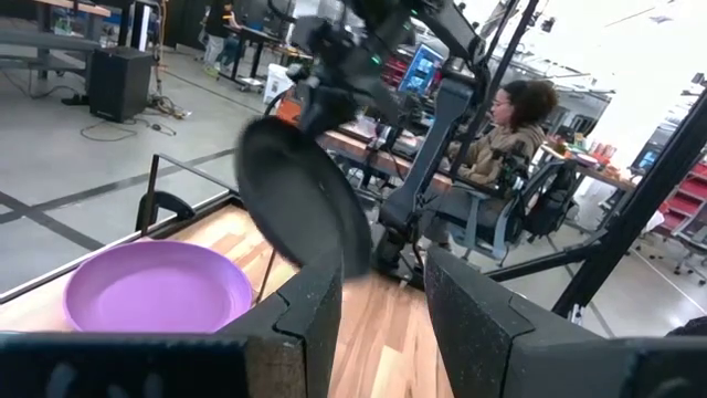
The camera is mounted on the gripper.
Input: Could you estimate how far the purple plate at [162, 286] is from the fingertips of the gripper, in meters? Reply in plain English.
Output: Straight-line range from the fingertips to the purple plate: 0.442m.
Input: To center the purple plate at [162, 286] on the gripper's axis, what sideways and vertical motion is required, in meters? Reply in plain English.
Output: In the gripper's own frame, pointing the fingers straight at the purple plate at [162, 286] calls for a shift of 0.259m left and 0.203m down.
